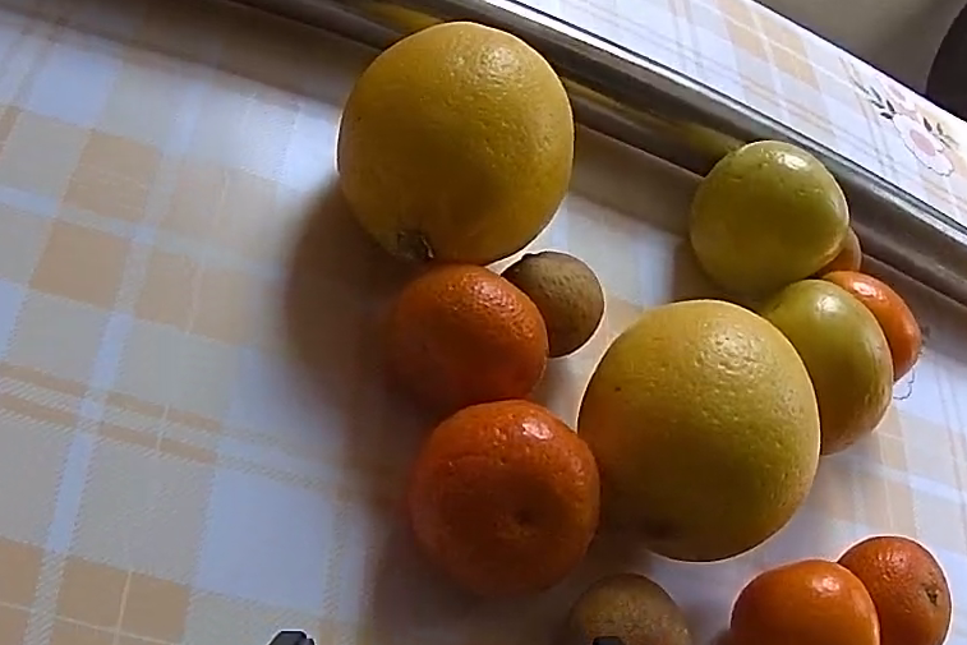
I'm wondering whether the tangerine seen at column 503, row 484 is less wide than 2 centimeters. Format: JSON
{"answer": false}
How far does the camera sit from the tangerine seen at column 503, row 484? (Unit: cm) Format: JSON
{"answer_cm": 18.5}
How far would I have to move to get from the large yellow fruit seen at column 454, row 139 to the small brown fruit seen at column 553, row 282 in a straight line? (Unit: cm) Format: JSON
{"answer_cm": 4.3}
